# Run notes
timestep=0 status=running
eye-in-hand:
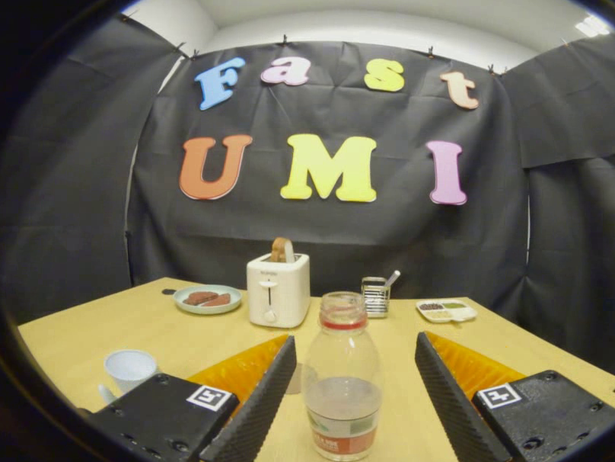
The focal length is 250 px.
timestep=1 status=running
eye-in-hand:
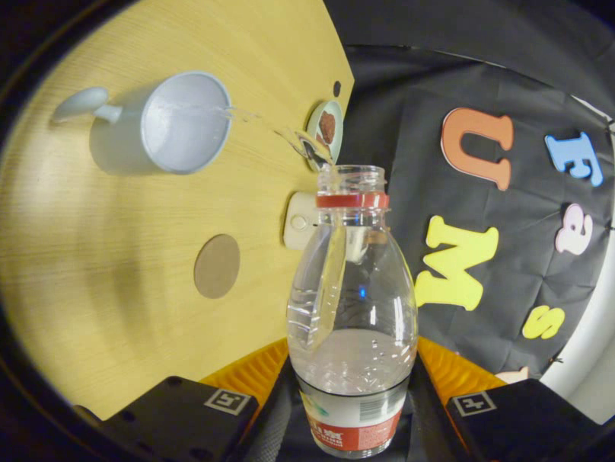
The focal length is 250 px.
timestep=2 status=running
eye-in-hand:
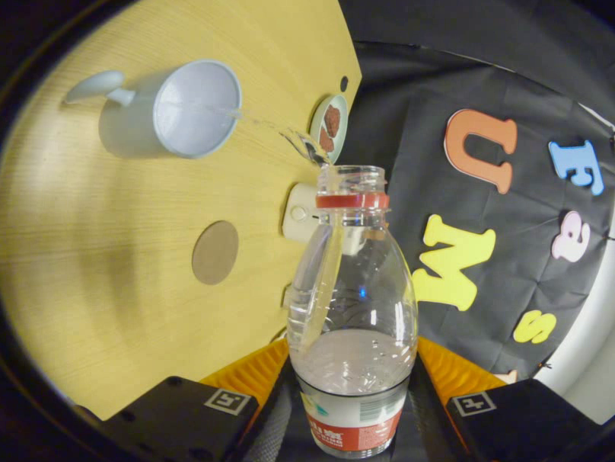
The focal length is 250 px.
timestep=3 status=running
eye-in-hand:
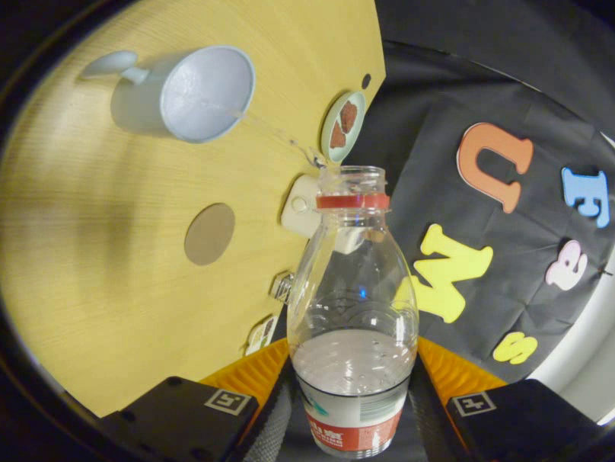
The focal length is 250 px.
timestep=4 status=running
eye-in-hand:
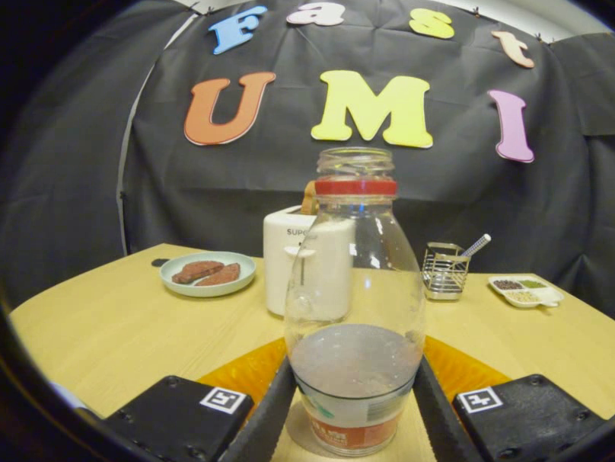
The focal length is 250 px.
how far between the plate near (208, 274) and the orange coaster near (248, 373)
approx. 42 centimetres

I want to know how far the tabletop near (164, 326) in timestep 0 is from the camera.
approx. 45 centimetres

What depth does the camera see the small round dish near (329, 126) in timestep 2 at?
approx. 57 centimetres

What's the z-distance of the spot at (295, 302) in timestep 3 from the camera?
approx. 10 centimetres

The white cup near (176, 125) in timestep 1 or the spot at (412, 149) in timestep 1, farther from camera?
the spot at (412, 149) in timestep 1

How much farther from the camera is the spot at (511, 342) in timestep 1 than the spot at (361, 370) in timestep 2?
62 centimetres

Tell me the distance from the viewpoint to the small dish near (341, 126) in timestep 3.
approx. 56 centimetres

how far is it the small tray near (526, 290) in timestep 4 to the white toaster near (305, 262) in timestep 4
approx. 54 centimetres

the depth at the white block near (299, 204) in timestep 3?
approx. 49 centimetres

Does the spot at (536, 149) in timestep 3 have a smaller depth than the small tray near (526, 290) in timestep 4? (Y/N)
N

